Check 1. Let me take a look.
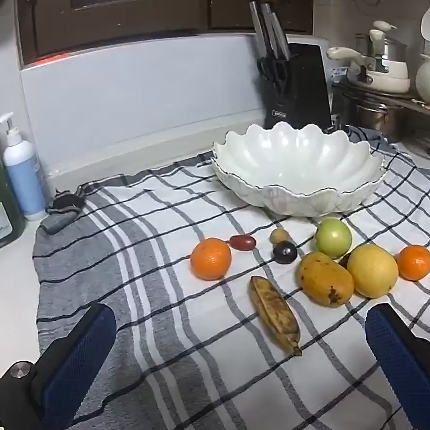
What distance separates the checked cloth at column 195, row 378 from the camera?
Roughly 24.0 cm.
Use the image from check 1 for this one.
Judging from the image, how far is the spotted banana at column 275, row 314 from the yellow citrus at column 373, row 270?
Close to 11.2 cm.
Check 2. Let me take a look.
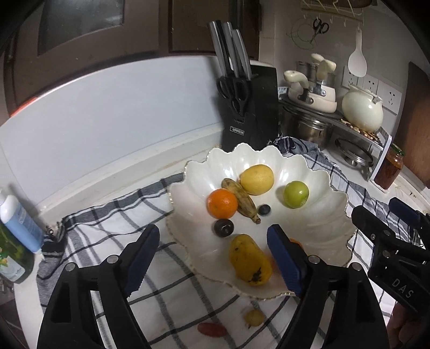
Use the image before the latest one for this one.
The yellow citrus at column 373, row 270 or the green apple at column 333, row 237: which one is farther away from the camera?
the green apple
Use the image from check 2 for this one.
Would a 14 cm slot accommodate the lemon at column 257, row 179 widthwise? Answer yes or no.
Yes
